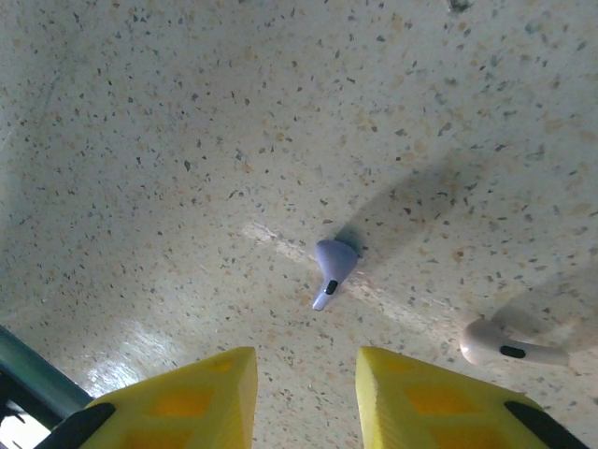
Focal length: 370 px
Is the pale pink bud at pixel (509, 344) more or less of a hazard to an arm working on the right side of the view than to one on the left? more
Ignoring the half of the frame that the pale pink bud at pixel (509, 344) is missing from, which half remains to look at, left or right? right
